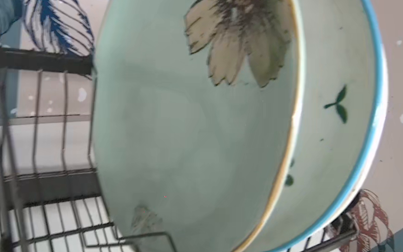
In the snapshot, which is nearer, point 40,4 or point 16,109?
point 40,4

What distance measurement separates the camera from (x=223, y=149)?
17.3 cm

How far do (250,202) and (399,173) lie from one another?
59.5 centimetres

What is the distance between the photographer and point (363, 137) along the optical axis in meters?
0.155

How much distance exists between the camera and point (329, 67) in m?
0.177

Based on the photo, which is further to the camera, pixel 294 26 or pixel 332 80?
pixel 332 80

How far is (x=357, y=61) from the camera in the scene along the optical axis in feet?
0.541

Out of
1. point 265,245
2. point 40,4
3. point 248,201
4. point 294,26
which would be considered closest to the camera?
point 294,26

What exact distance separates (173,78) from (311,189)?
102mm

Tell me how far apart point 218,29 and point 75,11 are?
37.9cm

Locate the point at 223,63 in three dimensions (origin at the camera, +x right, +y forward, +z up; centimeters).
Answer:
(1.1, 17.1, 3.2)

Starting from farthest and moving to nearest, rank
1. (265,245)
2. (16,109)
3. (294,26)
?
(16,109), (265,245), (294,26)

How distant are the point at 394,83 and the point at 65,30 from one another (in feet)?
1.944

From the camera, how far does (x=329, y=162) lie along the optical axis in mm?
168

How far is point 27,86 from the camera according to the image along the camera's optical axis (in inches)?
19.54

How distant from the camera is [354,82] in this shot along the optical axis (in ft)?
0.543

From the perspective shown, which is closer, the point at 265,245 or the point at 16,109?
the point at 265,245

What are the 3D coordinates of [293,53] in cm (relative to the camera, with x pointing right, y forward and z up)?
(3.5, 12.6, 2.6)

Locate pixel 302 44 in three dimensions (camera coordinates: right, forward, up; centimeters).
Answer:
(3.7, 12.2, 2.9)

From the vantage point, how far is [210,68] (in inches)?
7.07

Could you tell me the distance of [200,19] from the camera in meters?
0.184

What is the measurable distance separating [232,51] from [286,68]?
41 millimetres

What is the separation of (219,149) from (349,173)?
6.3 centimetres
